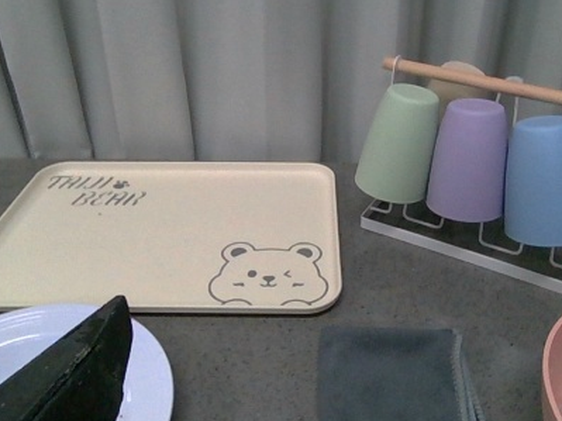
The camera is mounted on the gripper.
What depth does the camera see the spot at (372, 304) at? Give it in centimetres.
53.8 cm
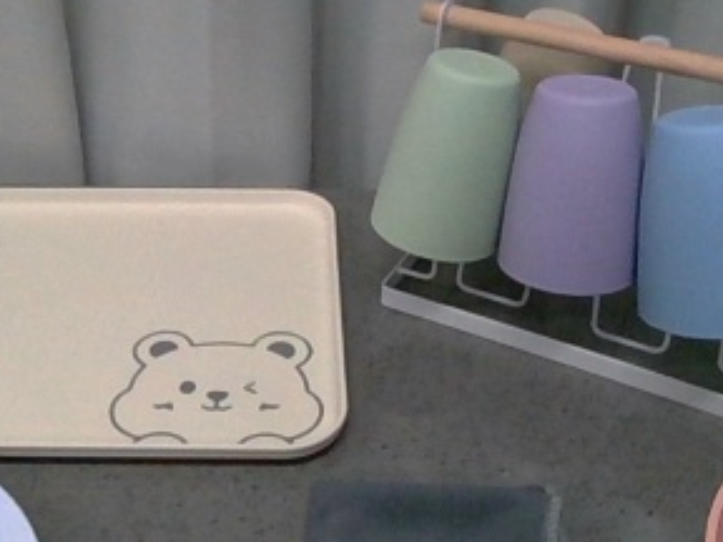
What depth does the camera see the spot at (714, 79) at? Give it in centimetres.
56.0 cm
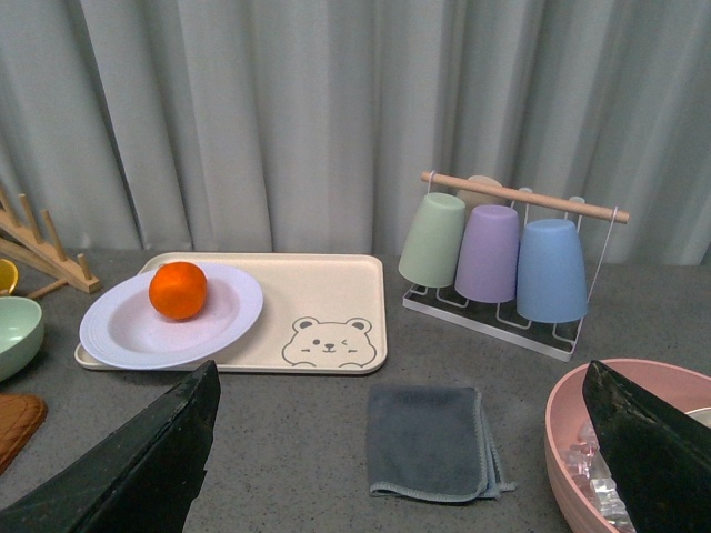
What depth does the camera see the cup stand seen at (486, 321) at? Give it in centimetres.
60.3 cm
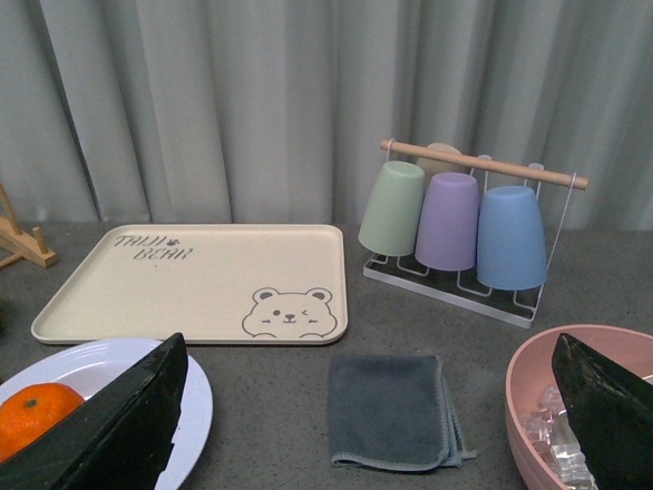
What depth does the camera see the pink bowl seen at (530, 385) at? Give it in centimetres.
40.1 cm
